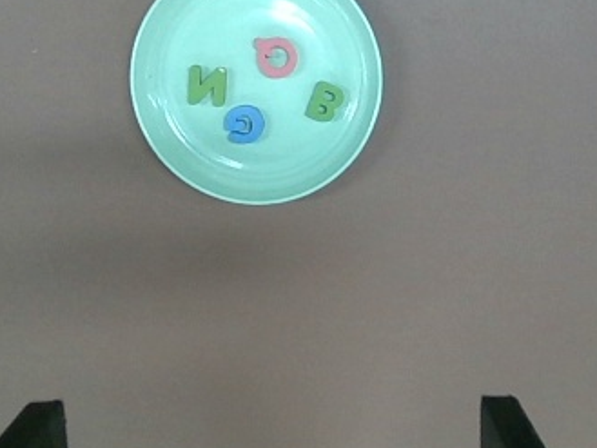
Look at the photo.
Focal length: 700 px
(1) The green plate located at 171,126 is how far from the camera (millimeters)? Tell me briefly.
Solution: 570 millimetres or so.
(2) Point 362,87 is how far from the camera (millimeters)? Tell me briefly.
Solution: 556 millimetres or so.
(3) Point 100,86 is how far from the camera (millimeters)? Tell me briefly.
Solution: 575 millimetres or so.
(4) Point 298,225 is how far from the camera (millimeters)? Tell me briefly.
Solution: 602 millimetres or so.
(5) Point 276,245 is how far from the camera (millimeters)? Tell me briefly.
Solution: 608 millimetres or so.
(6) Point 213,89 is how far from the camera (millimeters)? Tell me briefly.
Solution: 567 millimetres or so.
(7) Could you estimate how far point 264,291 is from the camera (millimeters)? Answer in a sentence.
Solution: It's roughly 620 millimetres from the lens.
(8) How far is point 142,296 from me, looking through this camera (millimeters)? Answer in a sentence.
Solution: I'd estimate 626 millimetres.
